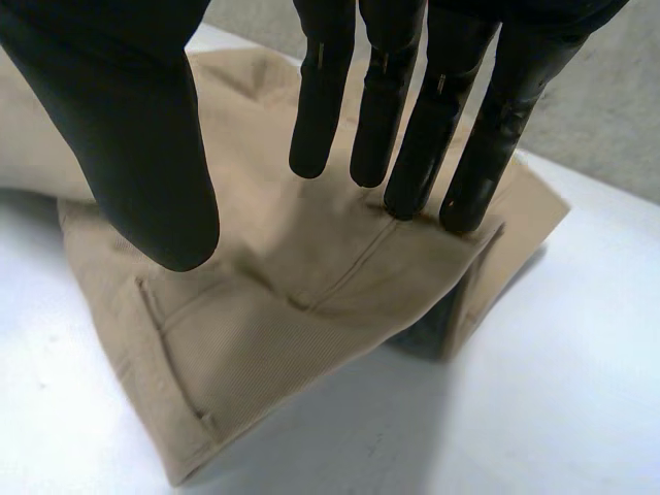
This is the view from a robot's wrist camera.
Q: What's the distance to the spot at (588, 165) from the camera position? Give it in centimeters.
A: 56.0 cm
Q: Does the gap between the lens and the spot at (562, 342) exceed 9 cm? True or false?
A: true
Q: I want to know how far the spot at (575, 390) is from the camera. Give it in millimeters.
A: 190 mm
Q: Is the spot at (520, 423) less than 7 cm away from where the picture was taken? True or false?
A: false
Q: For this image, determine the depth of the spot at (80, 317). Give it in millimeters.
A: 156 mm
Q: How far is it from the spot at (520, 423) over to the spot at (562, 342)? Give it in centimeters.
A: 7.4 cm
